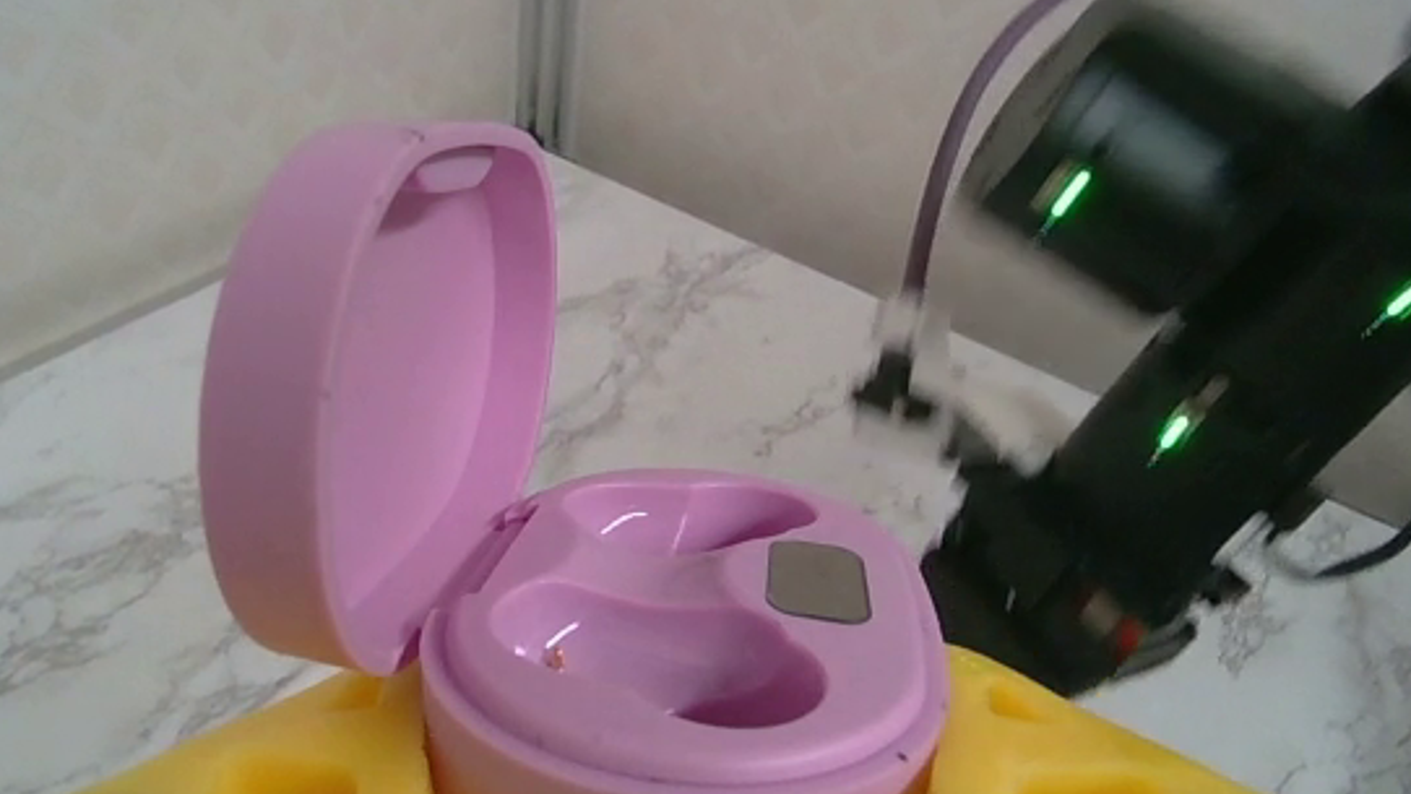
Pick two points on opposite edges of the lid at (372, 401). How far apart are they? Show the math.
Actual span ≈ 4.6 cm
Opposite edges: (344, 664), (403, 129)
Span in the image = √((403 - 344)² + (664 - 129)²) = 538 px
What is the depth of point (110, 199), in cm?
57.9
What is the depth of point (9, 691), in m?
0.402
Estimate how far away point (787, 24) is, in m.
0.731
